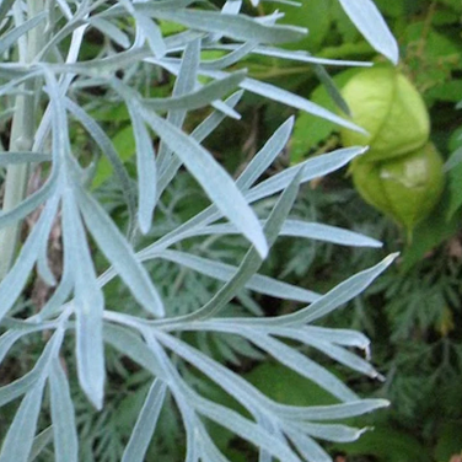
For the inflated green seed pod near x=402, y=184 versus the upright central stem near x=1, y=238, the deeper object is the inflated green seed pod.
In camera coordinates, point x=439, y=395 has a depth of 61cm.
From where the picture was taken, point x=447, y=435 is about 59cm away.
Going straight from the inflated green seed pod near x=402, y=184 to the upright central stem near x=1, y=238 covers 17cm.
